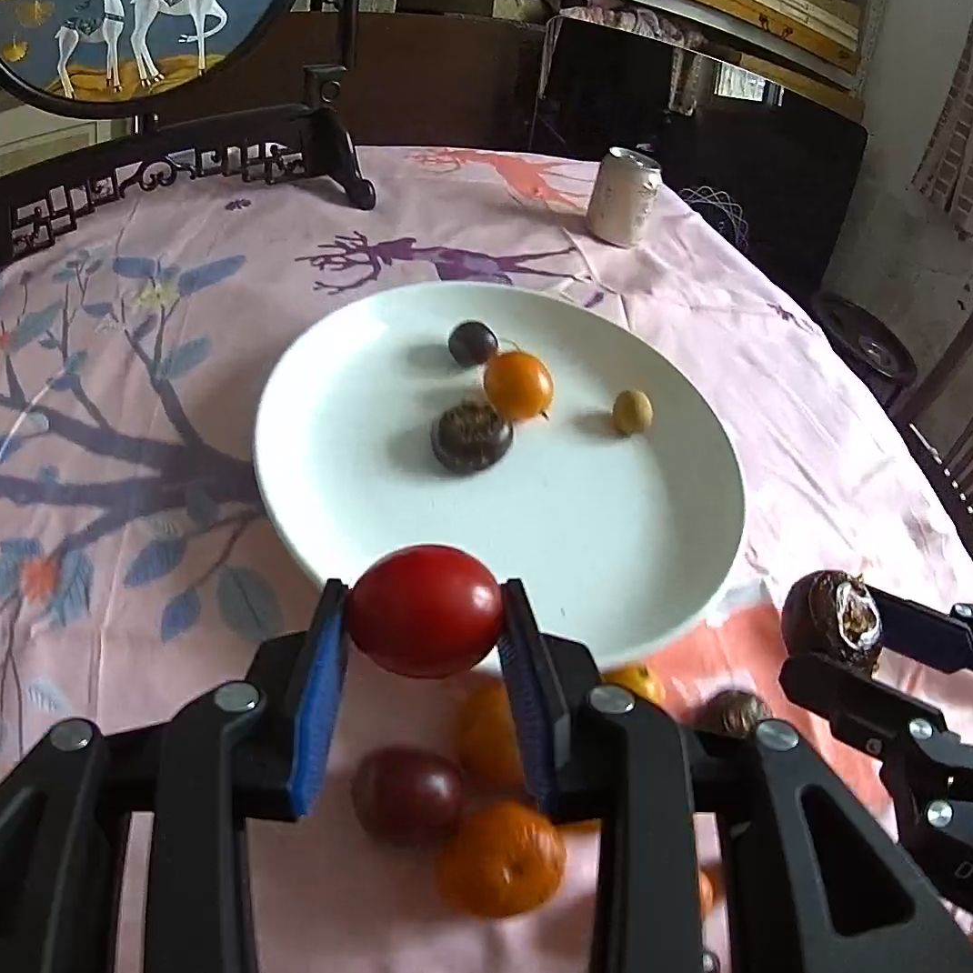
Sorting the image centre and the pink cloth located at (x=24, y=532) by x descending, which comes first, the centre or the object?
the centre
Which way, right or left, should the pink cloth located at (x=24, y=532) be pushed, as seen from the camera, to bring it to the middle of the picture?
right
